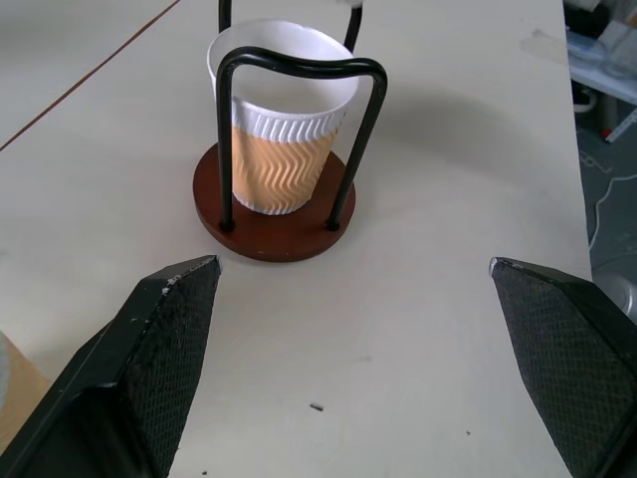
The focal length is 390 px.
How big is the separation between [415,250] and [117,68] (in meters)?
0.249

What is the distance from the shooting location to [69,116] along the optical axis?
25.2cm

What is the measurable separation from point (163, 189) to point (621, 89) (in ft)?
4.854

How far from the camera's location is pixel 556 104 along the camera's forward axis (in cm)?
37.1

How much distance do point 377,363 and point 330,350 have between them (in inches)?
1.00

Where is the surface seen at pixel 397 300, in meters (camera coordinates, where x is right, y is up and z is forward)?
(0.045, -0.034, 0.224)

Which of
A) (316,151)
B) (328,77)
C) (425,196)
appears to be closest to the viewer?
(328,77)

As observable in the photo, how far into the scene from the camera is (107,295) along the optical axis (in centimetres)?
19.4

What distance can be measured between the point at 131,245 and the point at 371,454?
0.527 ft

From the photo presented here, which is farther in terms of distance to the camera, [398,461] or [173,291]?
[398,461]

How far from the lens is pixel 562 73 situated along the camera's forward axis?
1.328 ft

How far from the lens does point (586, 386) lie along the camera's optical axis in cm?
6.6

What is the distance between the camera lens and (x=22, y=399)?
4.94 inches

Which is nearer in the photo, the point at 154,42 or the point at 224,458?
the point at 224,458

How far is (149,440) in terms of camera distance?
0.063 m

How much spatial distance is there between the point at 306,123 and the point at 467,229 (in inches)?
5.77

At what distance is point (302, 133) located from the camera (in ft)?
0.572

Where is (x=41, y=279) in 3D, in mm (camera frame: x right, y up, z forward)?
(-137, -19, 192)

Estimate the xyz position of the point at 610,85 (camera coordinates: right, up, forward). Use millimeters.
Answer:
(909, 484, 1201)

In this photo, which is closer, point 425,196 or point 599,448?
point 599,448

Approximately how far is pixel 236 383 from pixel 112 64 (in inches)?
9.80

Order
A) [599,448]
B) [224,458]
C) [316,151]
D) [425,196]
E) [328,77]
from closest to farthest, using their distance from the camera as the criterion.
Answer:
[599,448], [328,77], [224,458], [316,151], [425,196]

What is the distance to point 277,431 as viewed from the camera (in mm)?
175
